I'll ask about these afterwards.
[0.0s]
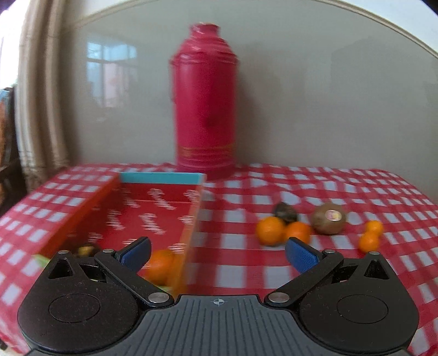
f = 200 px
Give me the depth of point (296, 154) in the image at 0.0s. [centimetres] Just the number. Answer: 56
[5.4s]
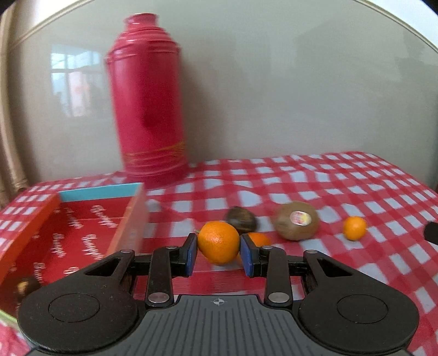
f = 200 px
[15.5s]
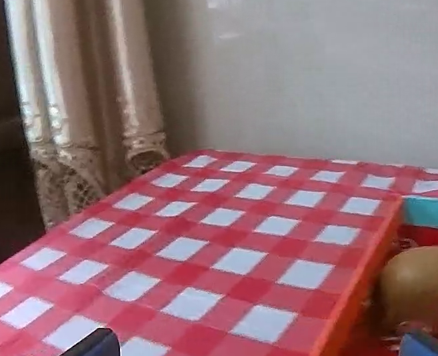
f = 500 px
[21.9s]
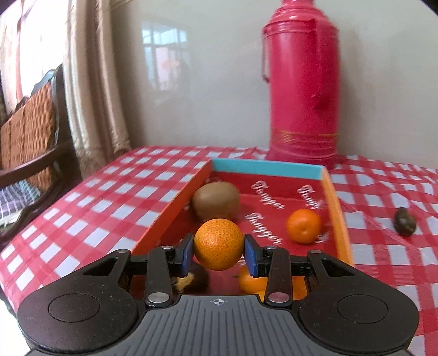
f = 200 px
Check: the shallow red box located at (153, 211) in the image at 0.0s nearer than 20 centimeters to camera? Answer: no
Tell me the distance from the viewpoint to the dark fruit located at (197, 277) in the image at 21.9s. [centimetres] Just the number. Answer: 16
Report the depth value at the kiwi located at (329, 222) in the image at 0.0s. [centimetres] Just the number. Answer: 26
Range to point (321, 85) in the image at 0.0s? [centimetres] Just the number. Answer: 46
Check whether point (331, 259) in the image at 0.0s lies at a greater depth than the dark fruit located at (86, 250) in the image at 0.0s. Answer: no
